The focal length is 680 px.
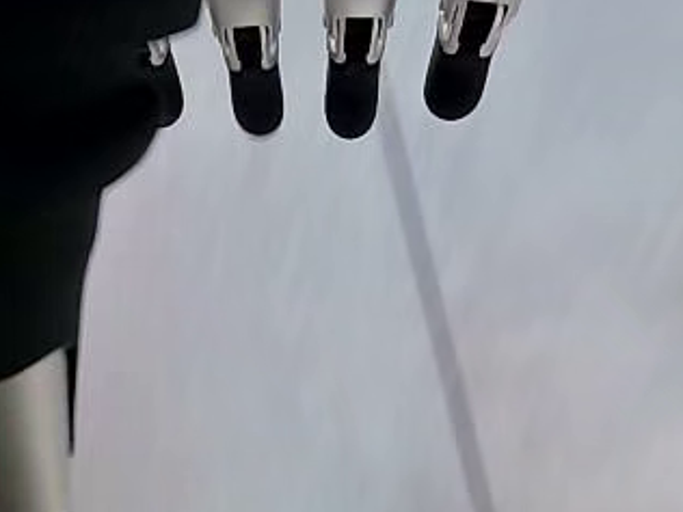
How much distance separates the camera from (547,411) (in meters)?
0.49

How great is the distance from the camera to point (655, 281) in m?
0.45

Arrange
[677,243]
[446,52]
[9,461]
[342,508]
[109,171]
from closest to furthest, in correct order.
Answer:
[109,171], [9,461], [446,52], [677,243], [342,508]

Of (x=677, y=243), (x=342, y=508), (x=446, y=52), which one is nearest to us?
(x=446, y=52)

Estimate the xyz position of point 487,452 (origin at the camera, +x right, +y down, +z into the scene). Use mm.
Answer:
(111, 151, 530)

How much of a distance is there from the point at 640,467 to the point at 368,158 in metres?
0.32

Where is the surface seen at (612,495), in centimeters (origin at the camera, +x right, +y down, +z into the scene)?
(17.7, 15.8, 46.1)

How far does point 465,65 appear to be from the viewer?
0.22m

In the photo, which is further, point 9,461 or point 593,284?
point 593,284

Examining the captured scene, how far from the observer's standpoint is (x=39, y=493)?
0.366 feet

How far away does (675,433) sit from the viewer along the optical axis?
0.43m

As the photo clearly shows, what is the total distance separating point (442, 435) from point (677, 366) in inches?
7.55

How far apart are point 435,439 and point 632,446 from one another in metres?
0.16

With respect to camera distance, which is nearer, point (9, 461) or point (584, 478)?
point (9, 461)

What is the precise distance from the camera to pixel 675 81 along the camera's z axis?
0.44m

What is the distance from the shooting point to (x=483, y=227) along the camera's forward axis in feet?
1.76

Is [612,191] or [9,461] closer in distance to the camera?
[9,461]

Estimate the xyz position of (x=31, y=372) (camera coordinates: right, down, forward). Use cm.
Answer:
(-4.6, 1.7, 9.8)

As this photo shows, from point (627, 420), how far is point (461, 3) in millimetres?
350

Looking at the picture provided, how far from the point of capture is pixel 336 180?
0.63 metres

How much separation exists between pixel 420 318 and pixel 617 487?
0.19m

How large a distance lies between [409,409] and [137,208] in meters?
0.45

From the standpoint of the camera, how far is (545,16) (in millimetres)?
502
